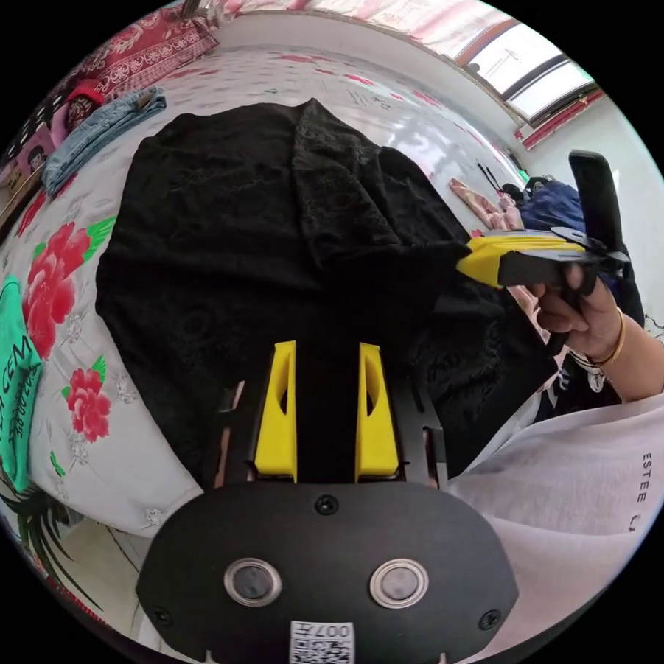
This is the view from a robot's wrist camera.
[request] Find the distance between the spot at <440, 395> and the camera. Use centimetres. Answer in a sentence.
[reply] The spot at <440, 395> lies at roughly 23.1 centimetres from the camera.
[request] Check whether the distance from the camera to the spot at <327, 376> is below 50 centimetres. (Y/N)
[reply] Y.
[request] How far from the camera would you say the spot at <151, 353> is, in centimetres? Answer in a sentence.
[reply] Relative to the camera, the spot at <151, 353> sits at a depth of 15.9 centimetres.
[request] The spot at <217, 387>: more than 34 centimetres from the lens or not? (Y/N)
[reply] N.
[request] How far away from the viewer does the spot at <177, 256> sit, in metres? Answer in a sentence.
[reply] From where the picture was taken, the spot at <177, 256> is about 0.176 metres away.
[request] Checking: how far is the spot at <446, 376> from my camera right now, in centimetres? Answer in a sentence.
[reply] The distance between the lens and the spot at <446, 376> is 25.0 centimetres.
